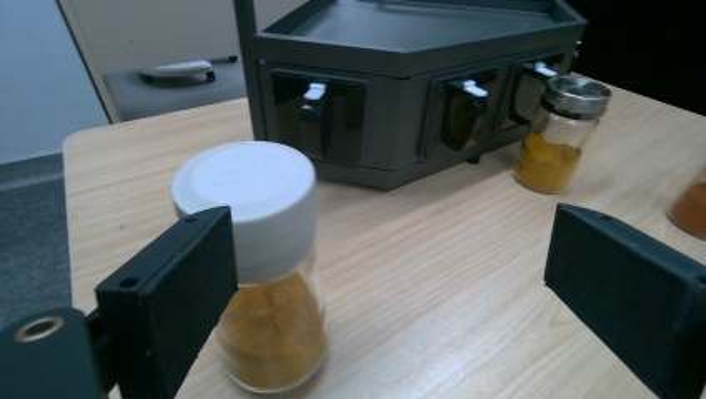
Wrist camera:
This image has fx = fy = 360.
### So how long's the spice jar at (570, 112)? In mm, please. Roughly is fine. Write numbers in words.
one hundred twenty millimetres

### I'd like the distance from the camera to the spice jar at (570, 112). In mm, please. Roughly is fine. Write numbers in words.
three hundred twenty-nine millimetres

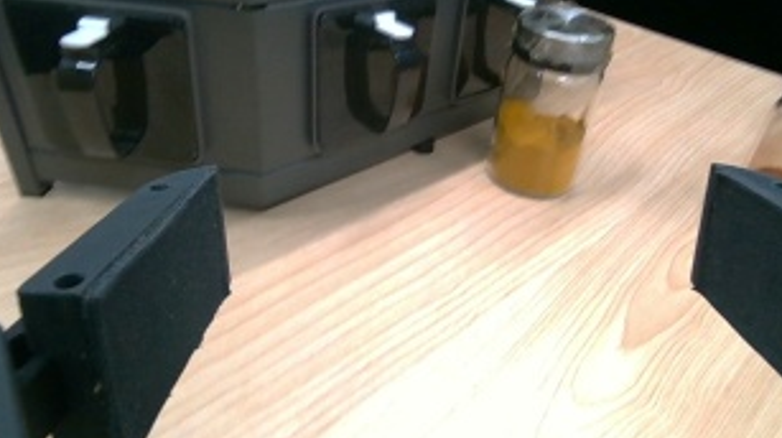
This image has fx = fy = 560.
### I'd like the distance from the camera to the spice jar at (564, 36). In mm, please. Roughly is fine. Write numbers in words.
two hundred ninety-six millimetres

